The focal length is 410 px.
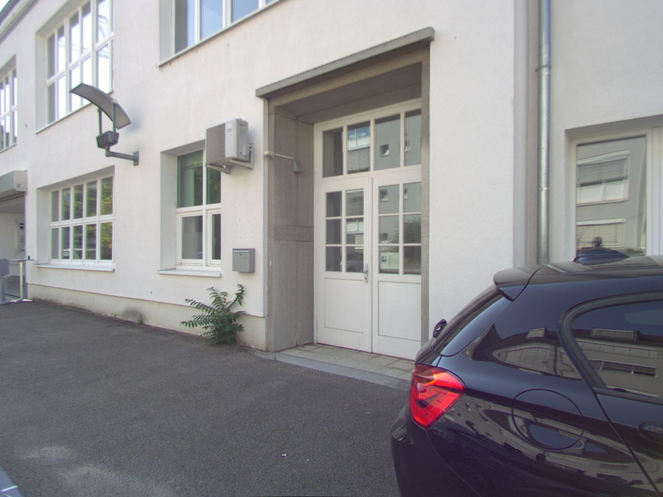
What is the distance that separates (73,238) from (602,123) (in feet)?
37.0

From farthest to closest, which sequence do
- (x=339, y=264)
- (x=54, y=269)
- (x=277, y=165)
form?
(x=54, y=269) > (x=339, y=264) > (x=277, y=165)

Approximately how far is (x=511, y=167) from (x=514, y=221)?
467mm

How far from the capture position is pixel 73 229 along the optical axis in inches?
410

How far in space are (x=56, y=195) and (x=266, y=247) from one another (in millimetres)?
9406

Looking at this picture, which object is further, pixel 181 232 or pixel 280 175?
pixel 181 232

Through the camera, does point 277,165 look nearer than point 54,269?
Yes

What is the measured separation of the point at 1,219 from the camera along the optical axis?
52.9ft

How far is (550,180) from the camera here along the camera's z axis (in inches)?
158

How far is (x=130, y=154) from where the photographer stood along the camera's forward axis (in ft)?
25.9

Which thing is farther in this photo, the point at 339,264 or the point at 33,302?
the point at 33,302

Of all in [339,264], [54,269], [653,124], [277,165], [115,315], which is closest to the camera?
[653,124]

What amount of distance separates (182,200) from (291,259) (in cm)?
314

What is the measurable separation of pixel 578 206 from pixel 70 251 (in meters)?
11.1

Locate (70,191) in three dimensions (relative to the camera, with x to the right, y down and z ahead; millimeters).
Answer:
(-6859, -1465, 10402)

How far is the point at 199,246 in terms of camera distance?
283 inches

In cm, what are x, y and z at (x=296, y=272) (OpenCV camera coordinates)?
(-50, 33, 589)

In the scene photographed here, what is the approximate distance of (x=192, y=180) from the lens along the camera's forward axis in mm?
7769

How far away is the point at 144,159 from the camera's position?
7.50 metres

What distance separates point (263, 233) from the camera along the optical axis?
5636 mm

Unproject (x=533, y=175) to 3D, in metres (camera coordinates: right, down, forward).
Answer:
(1.97, -0.70, 4.20)

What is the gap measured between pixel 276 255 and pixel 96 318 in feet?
16.9

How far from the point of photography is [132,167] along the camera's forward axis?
7.84 metres
